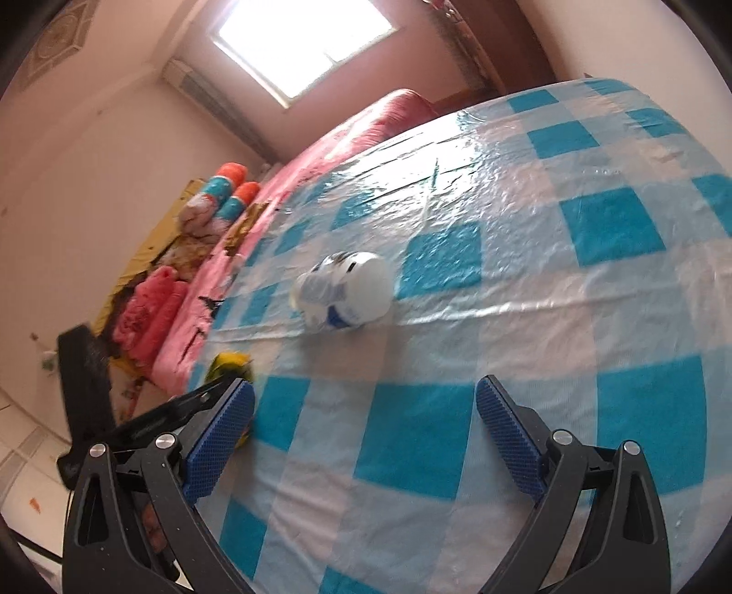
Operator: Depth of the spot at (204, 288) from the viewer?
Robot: 49.6 inches, roughly.
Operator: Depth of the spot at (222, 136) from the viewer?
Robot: 98.3 inches, roughly.
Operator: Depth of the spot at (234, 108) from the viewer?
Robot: 90.6 inches, roughly.
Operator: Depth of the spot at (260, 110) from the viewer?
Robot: 92.4 inches, roughly.
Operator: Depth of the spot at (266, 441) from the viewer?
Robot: 7.1 inches, roughly.
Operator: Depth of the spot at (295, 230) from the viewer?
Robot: 14.9 inches, roughly.
